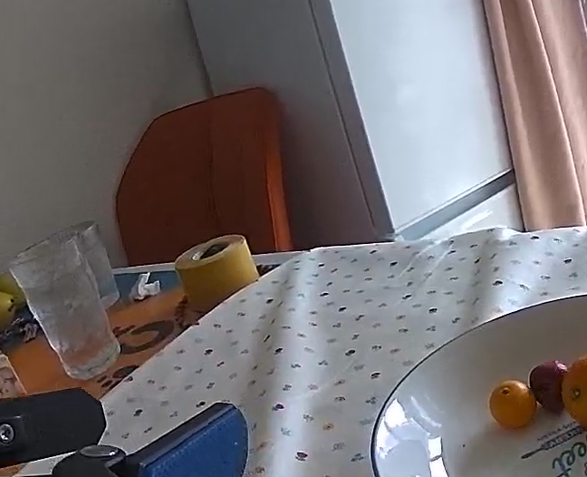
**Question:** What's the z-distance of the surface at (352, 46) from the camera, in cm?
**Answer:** Approx. 109.9 centimetres

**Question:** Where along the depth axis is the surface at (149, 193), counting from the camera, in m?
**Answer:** Approx. 1.440 metres

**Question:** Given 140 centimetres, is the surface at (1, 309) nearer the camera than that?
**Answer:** Yes

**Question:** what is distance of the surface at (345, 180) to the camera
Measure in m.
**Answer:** Approx. 1.208 metres

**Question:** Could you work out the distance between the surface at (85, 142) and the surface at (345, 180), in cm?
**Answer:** Approx. 60.6 centimetres

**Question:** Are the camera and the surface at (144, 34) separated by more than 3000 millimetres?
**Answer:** No

